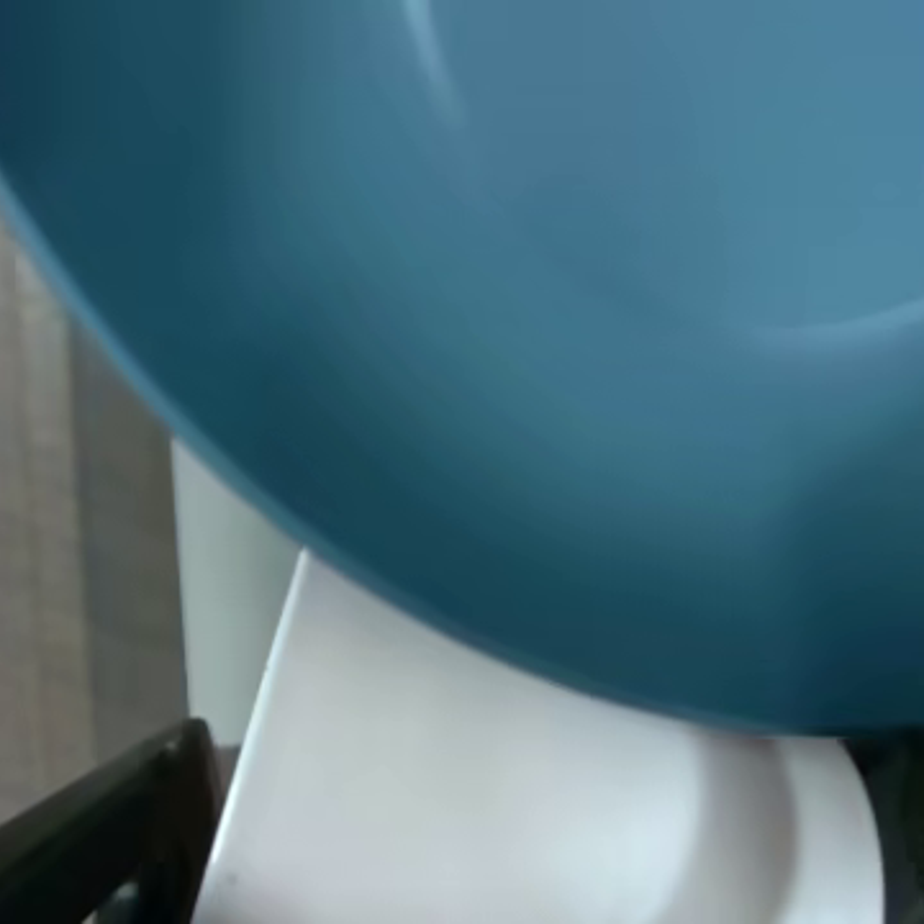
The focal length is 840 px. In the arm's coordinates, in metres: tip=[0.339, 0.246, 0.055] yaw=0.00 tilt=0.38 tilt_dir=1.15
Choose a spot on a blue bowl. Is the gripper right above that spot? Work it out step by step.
Blue bowl: pixel (799, 345)
Going straight down, the gripper lands at: (578, 757)
Error right in the picture ≈ 0.043 m
Error up in the picture ≈ 0.050 m
Picture right, in the arm's axes = (cos(yaw), sin(yaw)) = (cos(0.00), sin(0.00)) = (1.000, 0.000)
Picture up, in the arm's axes = (-sin(yaw), cos(yaw)) = (0.000, 1.000)
Move = error right × picture right + error up × picture up = 0.043 × (1.000, 0.000) + 0.050 × (0.000, 1.000) = (0.043, 0.050) m
Target = tip + move = (0.339, 0.246) + (0.043, 0.050) = (0.382, 0.296) m
Distance to move = √(0.043² + 0.050²) = 0.066 m
Lined up (within 0.02 m)? 0.066 ≥ 0.02, so no
